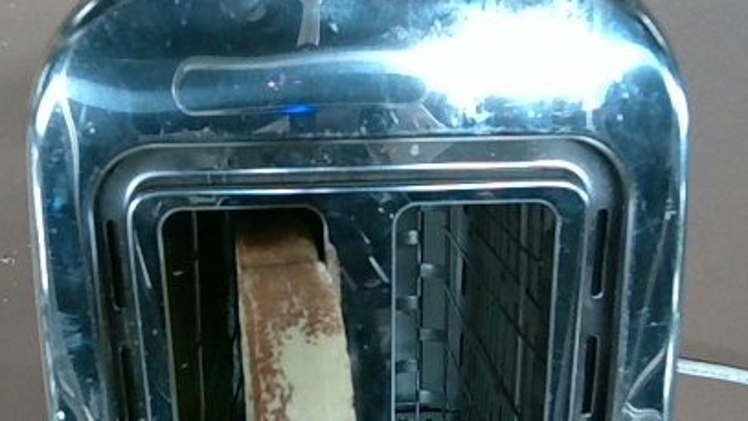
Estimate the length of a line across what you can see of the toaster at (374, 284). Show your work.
True size ~ 14.7 cm
Edges: (40, 309), (679, 263)
Size in the image = sqrt((679 - 40)**2 + (309 - 263)**2) = 641 px
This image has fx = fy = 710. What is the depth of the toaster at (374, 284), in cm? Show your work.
Depth = focal length * true size / size in the image = 710 * 14.7 / 641 = 16.3 cm
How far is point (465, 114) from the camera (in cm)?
15.0
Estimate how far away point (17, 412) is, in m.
0.36
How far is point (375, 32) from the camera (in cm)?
14.6
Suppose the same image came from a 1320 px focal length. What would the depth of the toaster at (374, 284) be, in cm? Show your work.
Depth = focal length * true size / size in the image = 1320 * 14.7 / 641 = 30.3 cm
